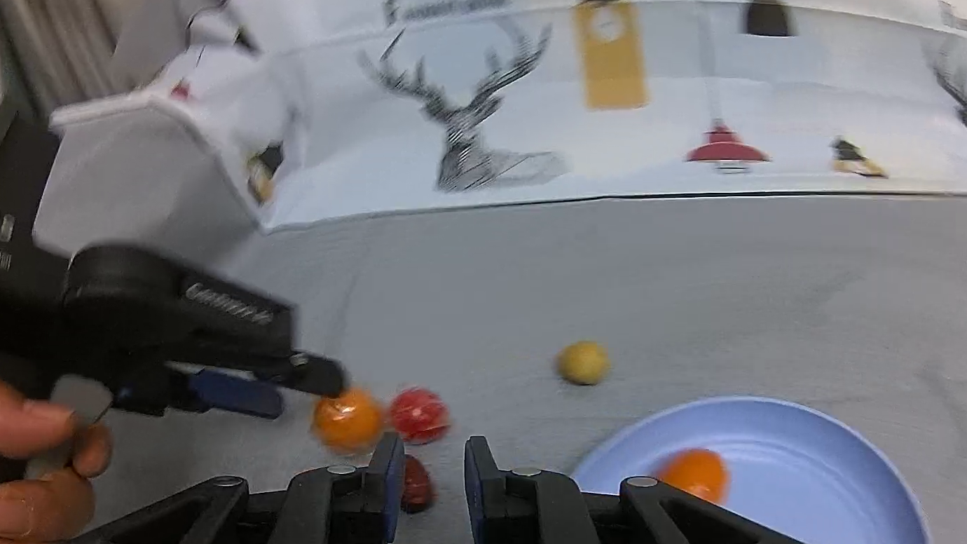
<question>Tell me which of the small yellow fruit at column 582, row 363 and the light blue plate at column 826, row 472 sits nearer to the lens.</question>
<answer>light blue plate</answer>
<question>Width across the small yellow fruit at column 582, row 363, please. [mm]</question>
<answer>33</answer>
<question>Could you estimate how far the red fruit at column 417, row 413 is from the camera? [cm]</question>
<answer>28.7</answer>
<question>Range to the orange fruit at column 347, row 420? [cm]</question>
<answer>28.5</answer>
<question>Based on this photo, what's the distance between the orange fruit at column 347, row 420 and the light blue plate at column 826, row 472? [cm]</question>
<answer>26.1</answer>
